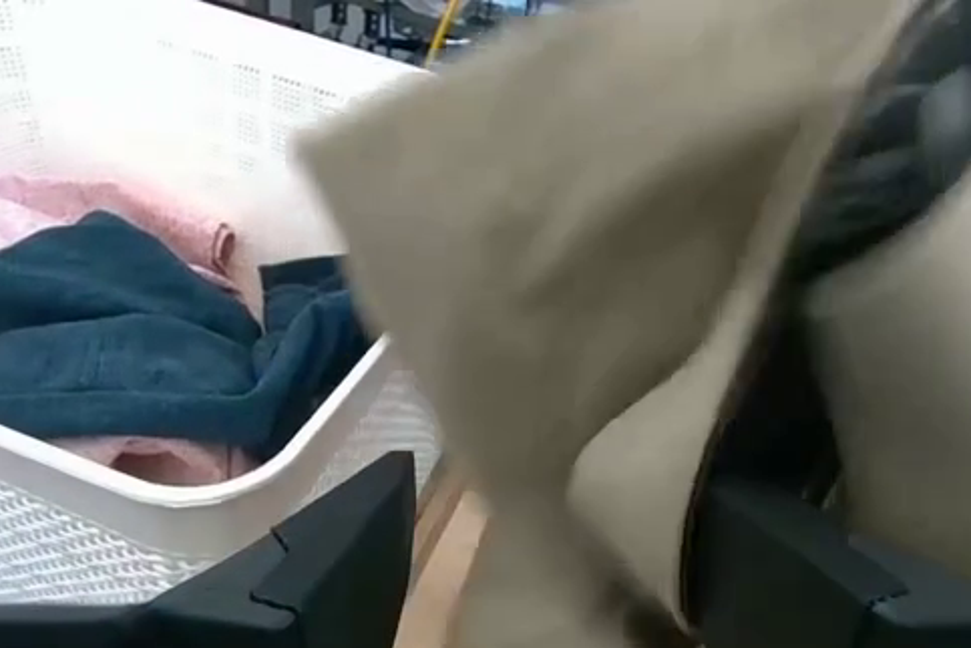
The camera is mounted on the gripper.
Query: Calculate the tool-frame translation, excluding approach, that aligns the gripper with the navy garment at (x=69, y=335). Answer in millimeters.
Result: Left: 191 mm and down: 26 mm.
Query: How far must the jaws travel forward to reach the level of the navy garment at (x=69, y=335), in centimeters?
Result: Approx. 17.1 cm.
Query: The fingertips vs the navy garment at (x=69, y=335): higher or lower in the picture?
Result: Lower.
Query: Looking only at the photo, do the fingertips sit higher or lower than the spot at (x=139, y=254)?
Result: Lower.
